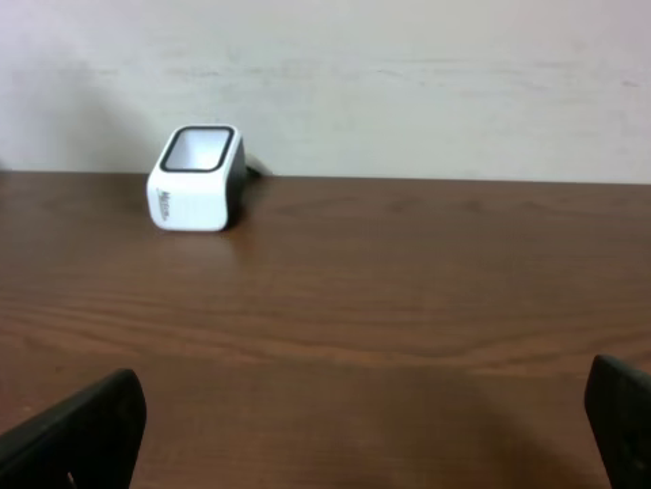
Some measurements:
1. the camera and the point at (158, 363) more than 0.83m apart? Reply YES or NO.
NO.
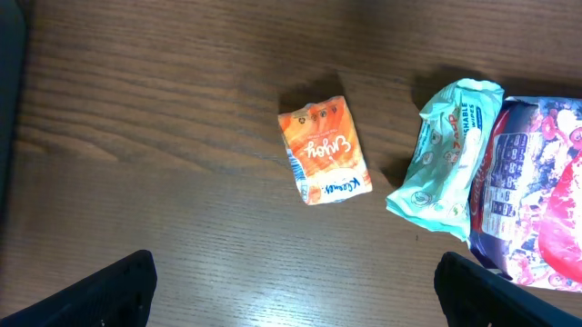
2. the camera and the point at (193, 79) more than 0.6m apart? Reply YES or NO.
NO.
